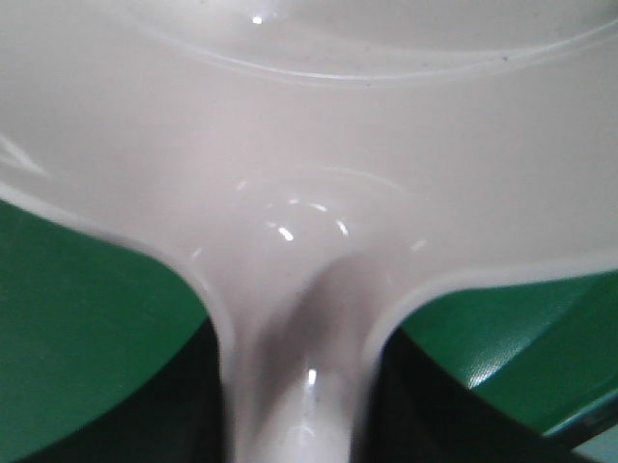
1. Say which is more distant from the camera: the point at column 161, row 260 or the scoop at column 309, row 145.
The point at column 161, row 260 is deeper.
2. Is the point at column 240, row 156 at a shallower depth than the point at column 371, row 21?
no
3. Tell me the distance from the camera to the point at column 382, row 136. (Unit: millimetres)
It's 133 mm away.
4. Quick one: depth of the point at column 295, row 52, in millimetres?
It's roughly 122 mm from the lens.
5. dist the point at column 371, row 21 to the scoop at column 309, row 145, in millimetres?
I get 36 mm.
